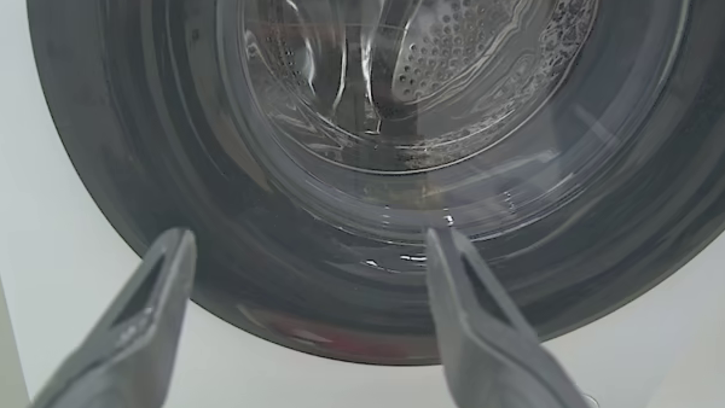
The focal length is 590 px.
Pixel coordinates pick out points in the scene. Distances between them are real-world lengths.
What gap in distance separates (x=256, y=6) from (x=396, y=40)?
0.10m

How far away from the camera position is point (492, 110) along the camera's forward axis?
0.44 metres

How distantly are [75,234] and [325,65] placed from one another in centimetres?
20.4

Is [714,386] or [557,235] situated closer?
[557,235]

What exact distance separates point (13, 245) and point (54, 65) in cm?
14.9

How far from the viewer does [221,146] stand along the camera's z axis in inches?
14.39

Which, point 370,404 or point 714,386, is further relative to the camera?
point 714,386

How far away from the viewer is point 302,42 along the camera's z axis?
381 mm

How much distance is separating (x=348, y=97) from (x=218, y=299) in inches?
6.52

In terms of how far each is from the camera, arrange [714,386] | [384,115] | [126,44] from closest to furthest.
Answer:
[126,44] < [384,115] < [714,386]

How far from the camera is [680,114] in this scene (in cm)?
41.2

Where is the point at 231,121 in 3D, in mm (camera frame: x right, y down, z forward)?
(-82, -52, 367)

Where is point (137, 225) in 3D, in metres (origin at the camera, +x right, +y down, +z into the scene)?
(-0.139, 0.013, 0.353)

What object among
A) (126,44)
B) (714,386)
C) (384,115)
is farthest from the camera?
(714,386)

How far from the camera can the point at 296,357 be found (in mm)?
476

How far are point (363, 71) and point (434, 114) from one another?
0.203 feet

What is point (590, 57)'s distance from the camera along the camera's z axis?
420 mm

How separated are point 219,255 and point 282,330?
2.88 inches

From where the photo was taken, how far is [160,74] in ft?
1.07

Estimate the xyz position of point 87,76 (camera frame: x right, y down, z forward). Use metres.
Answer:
(-0.149, -0.069, 0.310)

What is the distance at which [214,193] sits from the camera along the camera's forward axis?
36.7cm

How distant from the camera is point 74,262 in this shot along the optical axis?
0.39 meters

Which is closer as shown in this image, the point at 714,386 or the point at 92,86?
the point at 92,86
